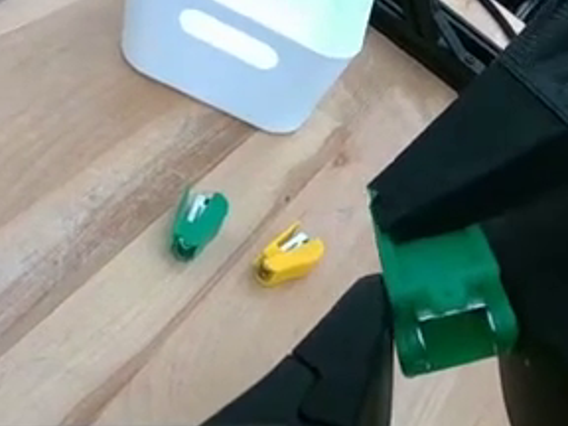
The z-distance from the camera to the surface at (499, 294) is 8.9 cm.
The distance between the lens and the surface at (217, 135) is 40.4 cm.
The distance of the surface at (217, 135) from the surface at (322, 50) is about 8.9 cm.
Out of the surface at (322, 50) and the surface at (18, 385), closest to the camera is the surface at (18, 385).
